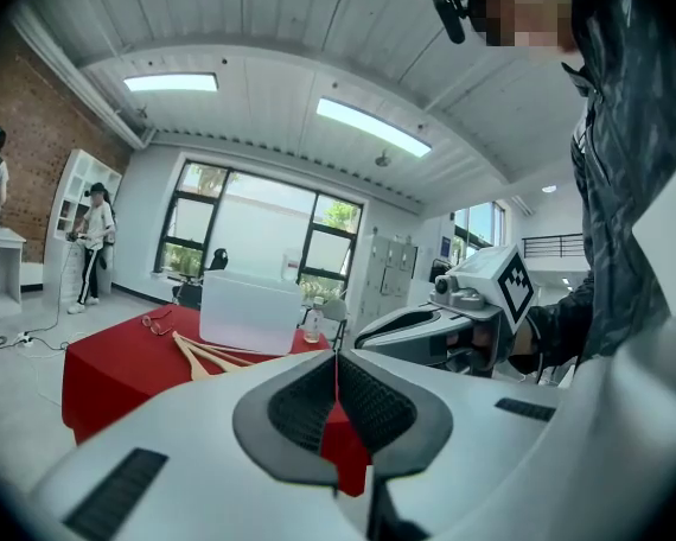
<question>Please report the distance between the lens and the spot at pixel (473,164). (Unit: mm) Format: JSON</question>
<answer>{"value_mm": 1900}</answer>
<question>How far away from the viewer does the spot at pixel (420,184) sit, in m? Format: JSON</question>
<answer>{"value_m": 2.822}</answer>
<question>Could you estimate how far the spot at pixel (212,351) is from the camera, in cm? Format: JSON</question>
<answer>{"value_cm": 48.2}</answer>
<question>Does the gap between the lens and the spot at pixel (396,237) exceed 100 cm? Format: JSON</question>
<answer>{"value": true}</answer>
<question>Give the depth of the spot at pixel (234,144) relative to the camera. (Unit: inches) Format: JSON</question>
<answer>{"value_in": 94.0}</answer>
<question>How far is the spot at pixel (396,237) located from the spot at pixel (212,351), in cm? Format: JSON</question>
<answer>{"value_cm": 300.7}</answer>
